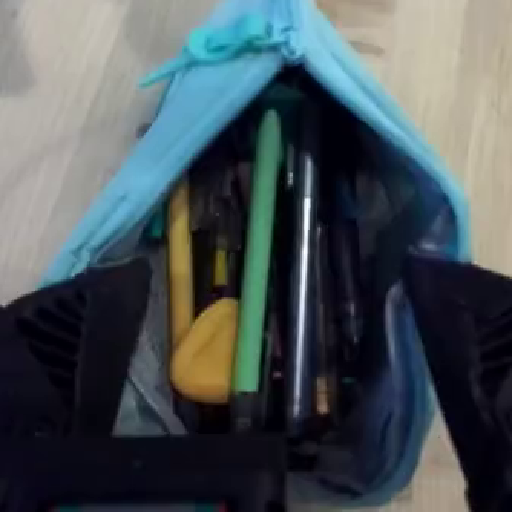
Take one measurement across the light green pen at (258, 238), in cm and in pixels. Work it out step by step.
Real size ≈ 11.4 cm
Opposite edges: (243, 401), (271, 109)
Apparent size = √((271 − 243)² + (401 − 109)²) = 293 px
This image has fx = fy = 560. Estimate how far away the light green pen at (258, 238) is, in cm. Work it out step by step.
Distance from the camera = focal length × real size / apparent size = 560 × 11.4 / 293 = 21.8 cm
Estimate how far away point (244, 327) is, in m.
0.213
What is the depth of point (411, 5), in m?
0.328
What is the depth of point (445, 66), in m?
0.324
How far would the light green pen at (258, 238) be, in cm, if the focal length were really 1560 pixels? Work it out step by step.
Distance from the camera = focal length × real size / apparent size = 1560 × 11.4 / 293 = 60.7 cm
